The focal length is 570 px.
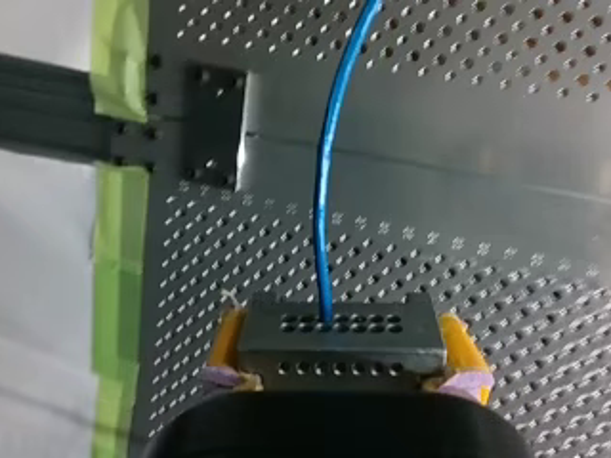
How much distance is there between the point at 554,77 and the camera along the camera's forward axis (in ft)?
1.328

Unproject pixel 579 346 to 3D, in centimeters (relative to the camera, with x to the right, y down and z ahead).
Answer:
(21.2, 9.1, 43.5)

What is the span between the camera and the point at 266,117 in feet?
1.552

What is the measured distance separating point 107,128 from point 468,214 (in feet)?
1.047

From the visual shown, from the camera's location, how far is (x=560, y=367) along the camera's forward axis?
443mm

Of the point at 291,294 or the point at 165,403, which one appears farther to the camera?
the point at 165,403

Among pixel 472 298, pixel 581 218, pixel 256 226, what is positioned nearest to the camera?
pixel 581 218

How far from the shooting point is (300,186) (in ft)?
1.561

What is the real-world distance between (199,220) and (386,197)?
0.168 meters

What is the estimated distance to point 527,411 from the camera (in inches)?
18.04

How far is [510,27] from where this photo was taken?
406 mm

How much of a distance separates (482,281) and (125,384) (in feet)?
1.177

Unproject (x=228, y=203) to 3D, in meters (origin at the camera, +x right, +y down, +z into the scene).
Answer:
(-0.066, -0.022, 0.499)

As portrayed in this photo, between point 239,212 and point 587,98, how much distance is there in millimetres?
284

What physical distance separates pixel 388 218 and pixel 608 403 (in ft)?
0.738

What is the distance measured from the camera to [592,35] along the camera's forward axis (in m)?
0.391

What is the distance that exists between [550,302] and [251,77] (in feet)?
0.970

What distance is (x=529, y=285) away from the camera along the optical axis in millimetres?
437

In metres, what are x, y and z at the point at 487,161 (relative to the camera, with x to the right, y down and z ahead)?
(0.137, -0.051, 0.428)

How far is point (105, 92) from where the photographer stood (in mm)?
509

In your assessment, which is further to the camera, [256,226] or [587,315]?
[256,226]

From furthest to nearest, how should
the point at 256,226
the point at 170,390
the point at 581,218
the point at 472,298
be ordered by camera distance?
the point at 170,390 → the point at 256,226 → the point at 472,298 → the point at 581,218

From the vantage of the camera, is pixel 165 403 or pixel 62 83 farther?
pixel 165 403
